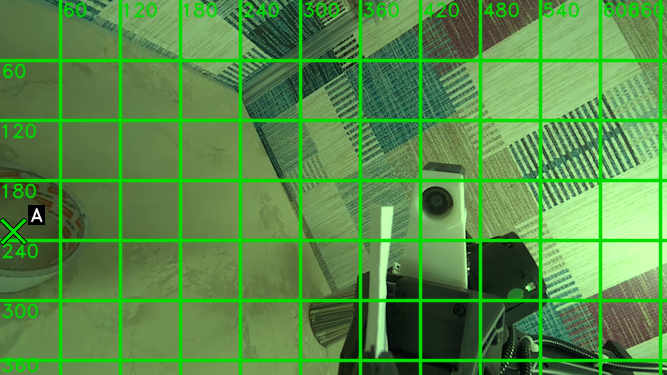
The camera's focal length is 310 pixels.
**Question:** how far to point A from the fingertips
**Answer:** 32.5 centimetres

